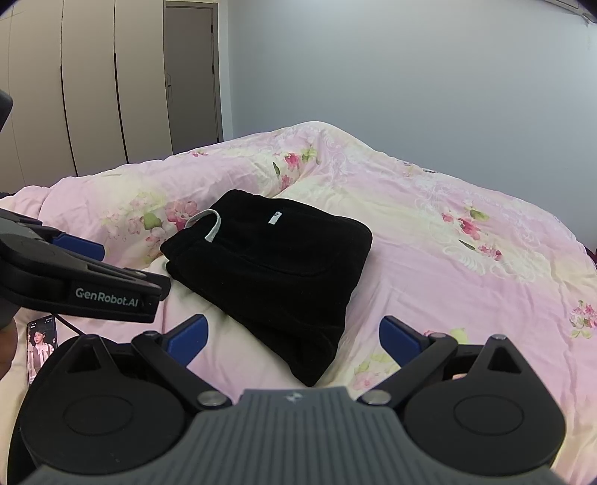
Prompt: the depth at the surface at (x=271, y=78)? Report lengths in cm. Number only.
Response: 223.8

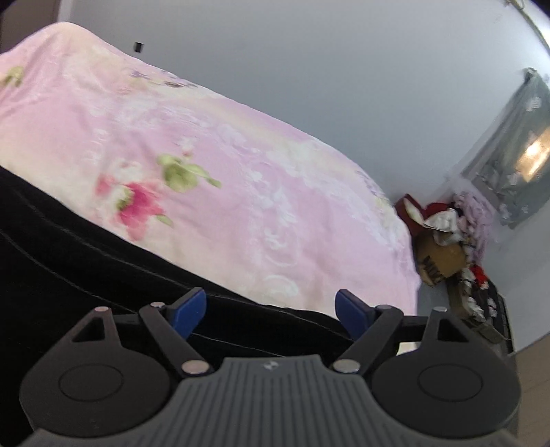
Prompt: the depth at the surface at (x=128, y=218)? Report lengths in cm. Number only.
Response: 28.5

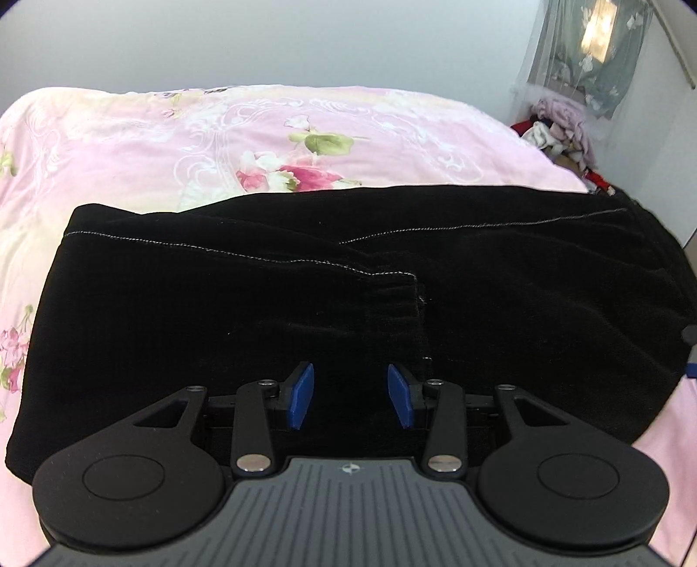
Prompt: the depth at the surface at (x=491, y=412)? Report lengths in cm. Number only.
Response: 8.5

